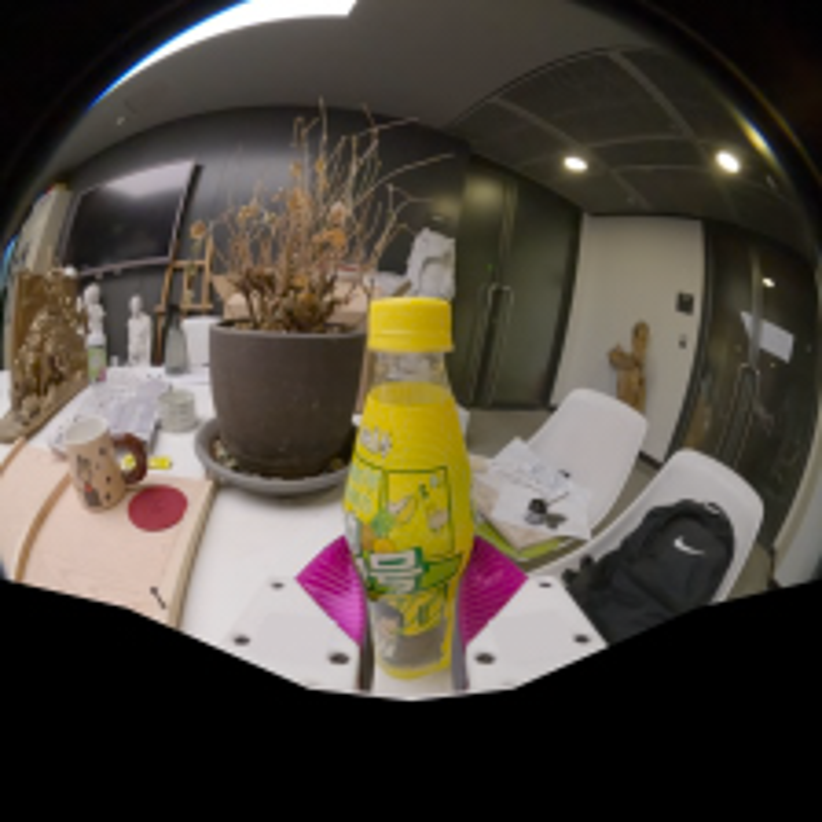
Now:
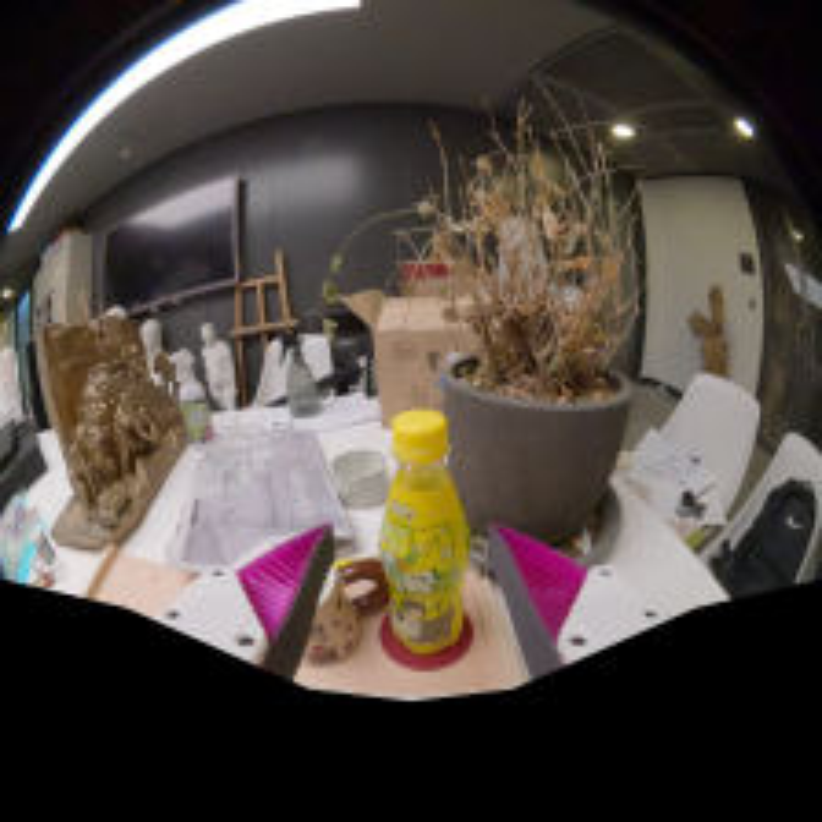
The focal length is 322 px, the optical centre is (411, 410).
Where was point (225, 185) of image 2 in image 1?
[185, 166]
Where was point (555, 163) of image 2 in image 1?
[498, 190]
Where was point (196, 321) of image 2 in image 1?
[129, 292]
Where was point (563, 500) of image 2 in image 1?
[264, 419]
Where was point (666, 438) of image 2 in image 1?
[533, 449]
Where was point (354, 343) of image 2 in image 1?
hidden
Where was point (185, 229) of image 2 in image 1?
[141, 203]
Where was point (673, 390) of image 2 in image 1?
hidden
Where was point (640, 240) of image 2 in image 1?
[570, 273]
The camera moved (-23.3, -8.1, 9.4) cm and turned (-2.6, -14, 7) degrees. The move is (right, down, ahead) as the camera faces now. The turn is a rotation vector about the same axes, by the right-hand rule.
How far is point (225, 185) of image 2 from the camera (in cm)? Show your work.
Match in image 1: (185, 166)
Lens distortion: too large to triangulate
Depth ≈ 161.4 cm
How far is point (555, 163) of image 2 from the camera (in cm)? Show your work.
Match in image 1: (498, 190)
Lens distortion: too large to triangulate
Depth ≈ 219.4 cm
